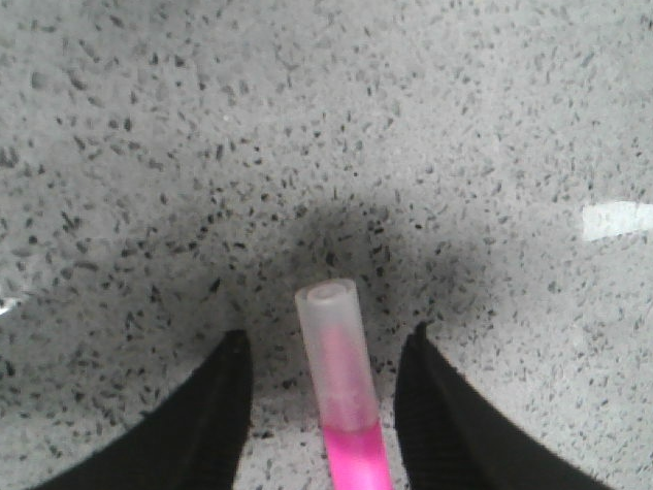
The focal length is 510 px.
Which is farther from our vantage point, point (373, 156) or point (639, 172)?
point (639, 172)

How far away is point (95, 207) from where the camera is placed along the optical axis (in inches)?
4.08

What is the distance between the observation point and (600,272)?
149 mm

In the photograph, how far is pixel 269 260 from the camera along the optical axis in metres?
0.117

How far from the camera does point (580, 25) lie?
0.131m

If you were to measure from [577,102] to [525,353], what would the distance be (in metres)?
0.070

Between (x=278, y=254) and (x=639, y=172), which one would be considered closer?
(x=278, y=254)

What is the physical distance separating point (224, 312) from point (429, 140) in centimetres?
6.4

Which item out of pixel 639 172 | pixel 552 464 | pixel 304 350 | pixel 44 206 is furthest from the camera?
pixel 639 172

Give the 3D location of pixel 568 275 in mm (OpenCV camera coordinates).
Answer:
(69, 9, 146)

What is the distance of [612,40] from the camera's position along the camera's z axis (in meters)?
0.135

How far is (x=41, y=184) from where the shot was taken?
10.0 centimetres

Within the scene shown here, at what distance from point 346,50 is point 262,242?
1.87 inches

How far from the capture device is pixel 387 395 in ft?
0.442

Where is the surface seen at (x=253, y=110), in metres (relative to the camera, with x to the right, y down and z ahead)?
(-0.016, -0.029, 0.109)

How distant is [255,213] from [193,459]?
5.8cm

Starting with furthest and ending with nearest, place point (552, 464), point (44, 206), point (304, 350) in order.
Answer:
point (304, 350) → point (44, 206) → point (552, 464)

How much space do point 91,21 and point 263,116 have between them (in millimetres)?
37

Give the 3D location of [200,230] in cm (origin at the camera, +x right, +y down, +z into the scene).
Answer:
(-2.7, -0.3, 11.1)

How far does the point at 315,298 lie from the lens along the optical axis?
114mm

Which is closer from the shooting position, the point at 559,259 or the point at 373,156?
the point at 373,156

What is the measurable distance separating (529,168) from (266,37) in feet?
0.248

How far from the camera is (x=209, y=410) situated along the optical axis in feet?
0.264
